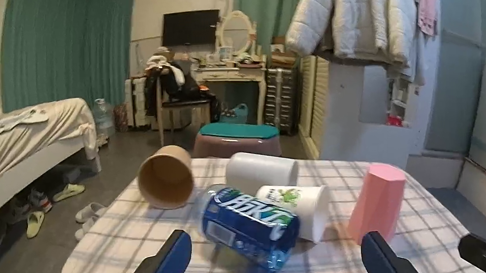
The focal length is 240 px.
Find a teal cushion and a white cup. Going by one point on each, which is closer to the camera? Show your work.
Teal cushion: pixel (220, 129), depth ≈ 93.0 cm
White cup: pixel (249, 171), depth ≈ 35.0 cm
Compare the depths: 35.0 < 93.0
Answer: white cup
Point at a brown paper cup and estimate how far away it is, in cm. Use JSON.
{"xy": [164, 177], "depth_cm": 38.3}
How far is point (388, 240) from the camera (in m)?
0.281
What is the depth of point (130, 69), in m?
2.590
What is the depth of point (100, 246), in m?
0.238
